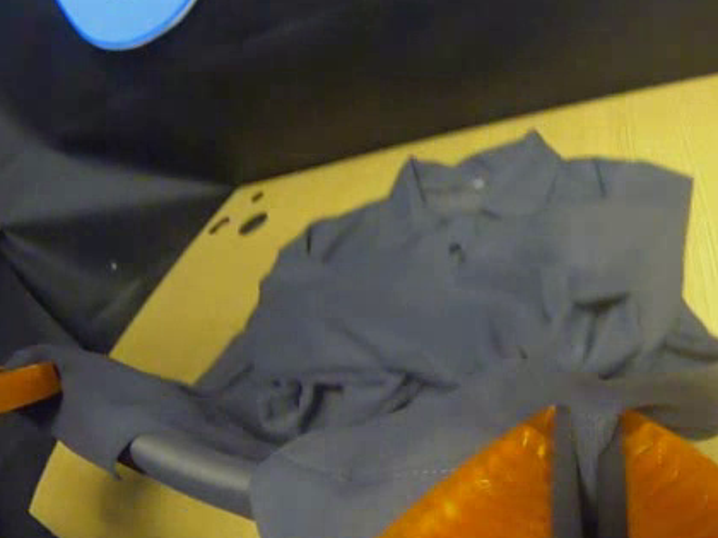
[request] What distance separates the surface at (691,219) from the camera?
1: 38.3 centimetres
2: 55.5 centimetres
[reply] 1
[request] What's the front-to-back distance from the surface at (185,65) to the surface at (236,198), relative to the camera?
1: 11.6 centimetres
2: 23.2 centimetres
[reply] 2
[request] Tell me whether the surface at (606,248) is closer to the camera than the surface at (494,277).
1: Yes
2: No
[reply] 1
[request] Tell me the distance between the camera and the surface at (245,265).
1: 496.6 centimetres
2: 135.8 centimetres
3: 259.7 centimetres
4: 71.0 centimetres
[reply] 4
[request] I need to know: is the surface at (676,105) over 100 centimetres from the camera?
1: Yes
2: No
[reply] 2
